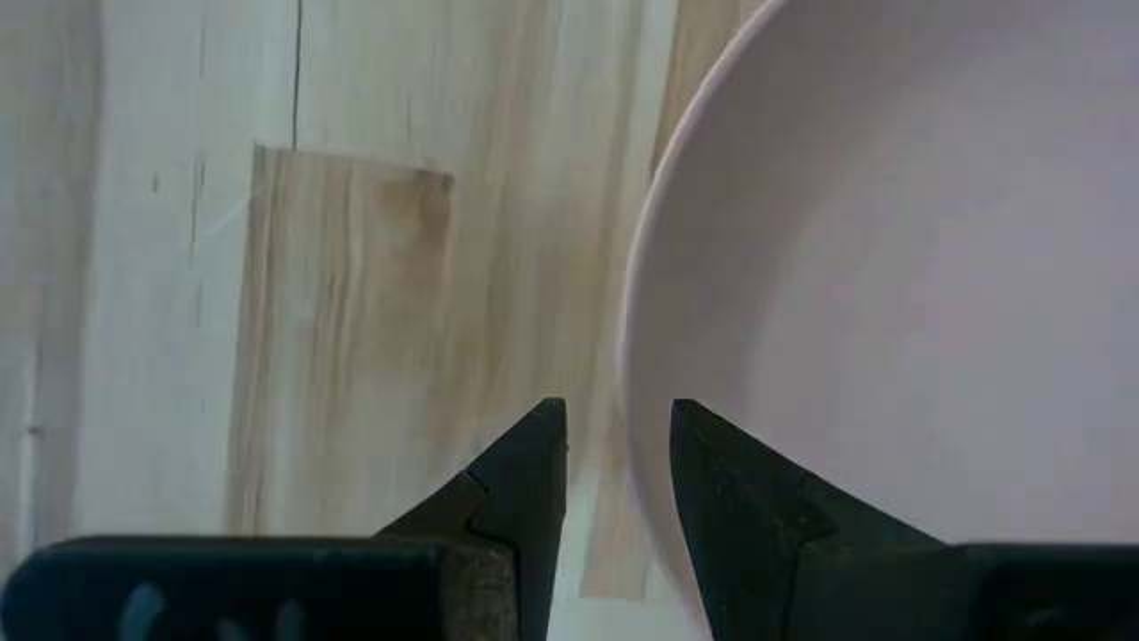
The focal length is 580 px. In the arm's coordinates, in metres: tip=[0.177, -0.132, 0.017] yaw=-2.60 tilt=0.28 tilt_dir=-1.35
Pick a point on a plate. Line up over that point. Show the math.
Plate: at (890, 267)
Where the gripper would land: (603, 393)
Offset right in the image ≈ 0.073 m
Offset up in the image ≈ 0.030 m
Image right, in the arm's axes = (cos(yaw), sin(yaw)) = (cos(-2.60), sin(-2.60)) = (-0.857, -0.516)
Image up, in the arm's axes = (-sin(yaw), cos(yaw)) = (0.516, -0.857)
Move = offset right * image right + offset up * image up = 0.073 * (-0.857, -0.516) + 0.030 * (0.516, -0.857) = (-0.047, -0.063) m
New position = tip + move = (0.177, -0.132) + (-0.047, -0.063) = (0.130, -0.195) m
Distance to move = sqrt((-0.047)^2 + (-0.063)^2) = 0.079 m
Lined up to begin with (within 0.02 m)? 0.079 >= 0.02, so no
